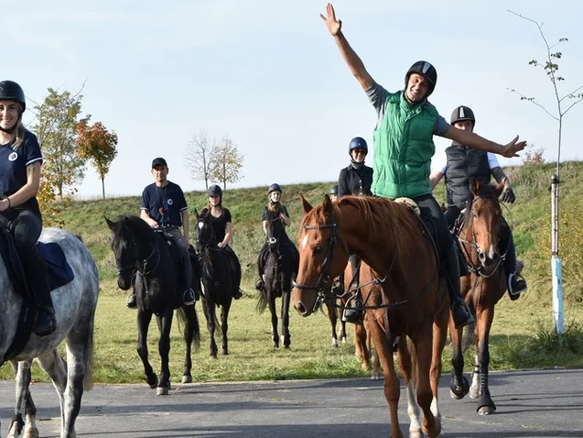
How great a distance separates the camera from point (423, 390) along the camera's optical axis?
899cm

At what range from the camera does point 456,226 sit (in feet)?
42.0

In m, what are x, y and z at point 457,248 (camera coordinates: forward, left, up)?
(10.06, -1.59, -0.29)

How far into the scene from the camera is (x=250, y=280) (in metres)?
42.4

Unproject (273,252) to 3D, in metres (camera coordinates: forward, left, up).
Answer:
(20.96, 0.37, -0.68)

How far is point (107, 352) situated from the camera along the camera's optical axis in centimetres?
1937

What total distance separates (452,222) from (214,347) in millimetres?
6644

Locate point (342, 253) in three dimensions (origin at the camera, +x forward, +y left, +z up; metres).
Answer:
(8.45, -0.42, -0.28)

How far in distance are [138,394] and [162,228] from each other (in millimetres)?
2559

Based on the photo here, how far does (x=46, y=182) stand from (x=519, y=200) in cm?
3330

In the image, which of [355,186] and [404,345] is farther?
[355,186]

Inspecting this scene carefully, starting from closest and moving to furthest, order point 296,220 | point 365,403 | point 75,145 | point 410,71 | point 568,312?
point 410,71, point 365,403, point 568,312, point 296,220, point 75,145

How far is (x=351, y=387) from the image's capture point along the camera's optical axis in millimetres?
13870

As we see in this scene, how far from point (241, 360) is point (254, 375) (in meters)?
2.70

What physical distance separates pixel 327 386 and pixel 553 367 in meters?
3.77

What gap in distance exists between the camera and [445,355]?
1638cm

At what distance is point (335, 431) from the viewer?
10427 mm

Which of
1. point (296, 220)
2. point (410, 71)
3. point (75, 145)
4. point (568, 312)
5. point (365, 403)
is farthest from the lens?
point (75, 145)

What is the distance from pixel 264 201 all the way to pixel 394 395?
57406 mm

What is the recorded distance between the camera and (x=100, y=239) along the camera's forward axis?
201ft

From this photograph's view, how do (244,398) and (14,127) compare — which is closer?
(14,127)

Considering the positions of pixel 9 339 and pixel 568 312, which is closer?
pixel 9 339

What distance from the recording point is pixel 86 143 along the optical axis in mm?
72753
